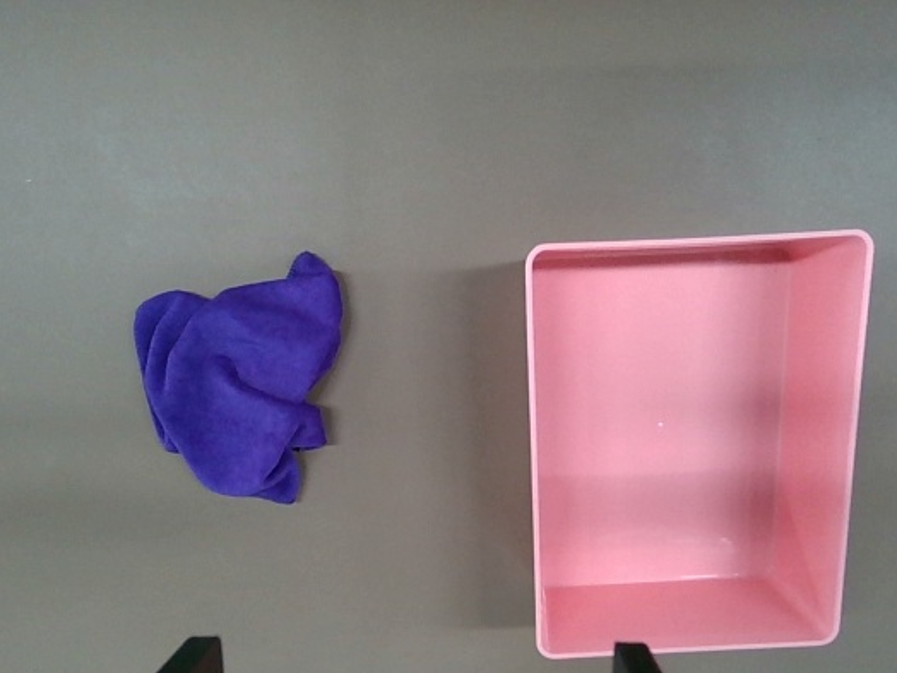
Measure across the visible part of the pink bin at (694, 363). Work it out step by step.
Real size ≈ 24.8 cm
Edge pixels: (533, 449), (854, 439)
Apparent size = √((854 − 533)² + (449 − 439)²) = 321 px
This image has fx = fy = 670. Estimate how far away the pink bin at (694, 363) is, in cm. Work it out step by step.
Depth = focal length × real size ÷ apparent size = 670 × 24.8 ÷ 321 = 51.8 cm
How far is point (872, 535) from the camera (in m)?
0.603
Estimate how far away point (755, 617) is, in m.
0.551
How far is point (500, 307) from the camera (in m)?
0.558
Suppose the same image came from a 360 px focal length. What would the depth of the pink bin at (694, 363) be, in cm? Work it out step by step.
Depth = focal length × real size ÷ apparent size = 360 × 24.8 ÷ 321 = 27.8 cm
